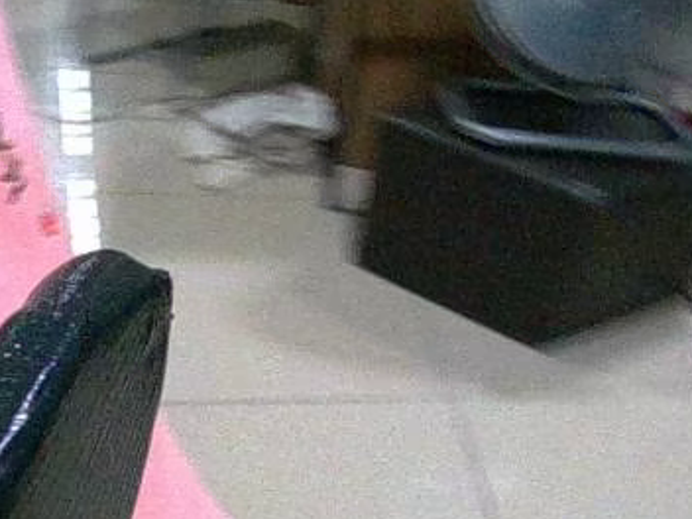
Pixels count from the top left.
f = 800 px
Pixel <103, 329> closer than 5.6 centimeters to the lens? Format: JSON
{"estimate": false}

i need the depth for pixel <65, 413>
[centimeters] Format: JSON
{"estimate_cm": 7.0}

Tell me: pixel <525, 63> or pixel <89, 258>, which is nearer the camera? Format: JSON
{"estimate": "pixel <89, 258>"}

